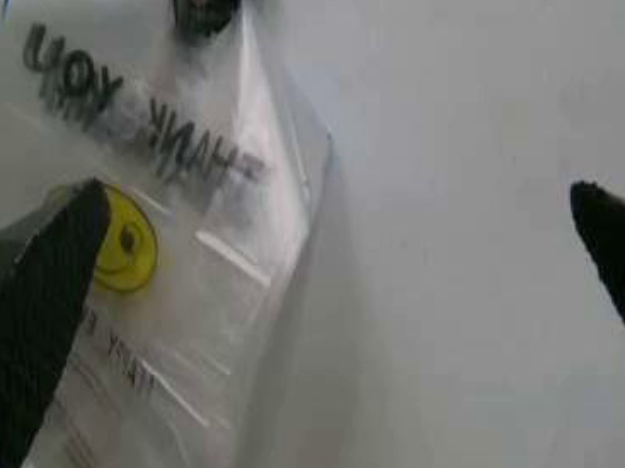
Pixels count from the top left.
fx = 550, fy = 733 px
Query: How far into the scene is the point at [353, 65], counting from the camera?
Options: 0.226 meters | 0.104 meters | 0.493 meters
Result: 0.493 meters
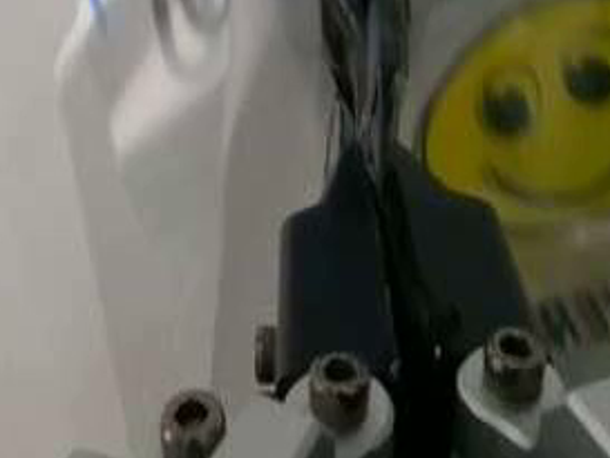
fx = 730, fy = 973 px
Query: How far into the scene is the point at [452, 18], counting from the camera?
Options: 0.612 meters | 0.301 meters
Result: 0.301 meters
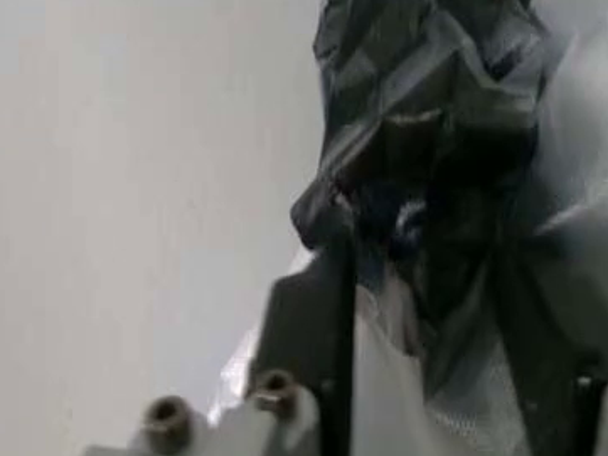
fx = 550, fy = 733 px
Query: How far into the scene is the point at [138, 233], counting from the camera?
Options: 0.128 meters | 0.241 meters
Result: 0.241 meters
